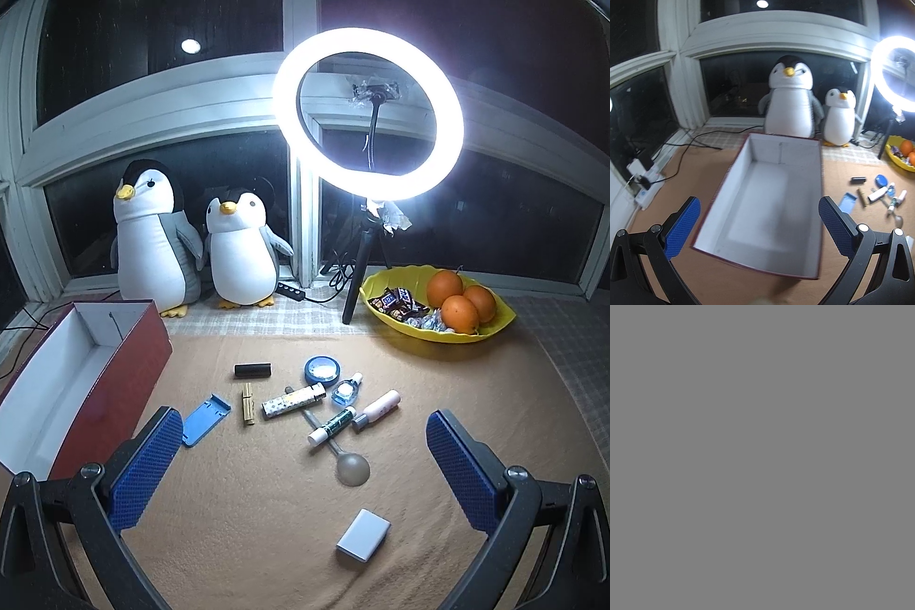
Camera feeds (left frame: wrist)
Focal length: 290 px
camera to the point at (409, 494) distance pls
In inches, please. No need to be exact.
About 10 inches from the camera.
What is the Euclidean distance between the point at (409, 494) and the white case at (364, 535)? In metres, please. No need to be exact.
Close to 0.08 metres.
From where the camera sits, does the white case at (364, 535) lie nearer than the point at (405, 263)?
Yes.
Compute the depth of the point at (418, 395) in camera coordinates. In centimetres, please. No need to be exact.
37 centimetres, roughly.
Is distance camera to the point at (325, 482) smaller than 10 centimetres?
No.
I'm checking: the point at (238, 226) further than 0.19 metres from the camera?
Yes.
